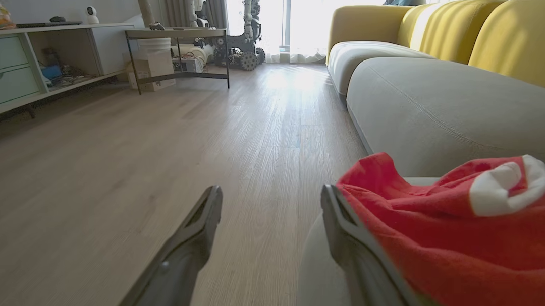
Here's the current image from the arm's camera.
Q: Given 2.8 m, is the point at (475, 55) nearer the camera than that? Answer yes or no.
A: Yes
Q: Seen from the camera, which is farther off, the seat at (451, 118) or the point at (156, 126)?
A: The point at (156, 126)
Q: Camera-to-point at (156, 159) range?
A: 1.10 m
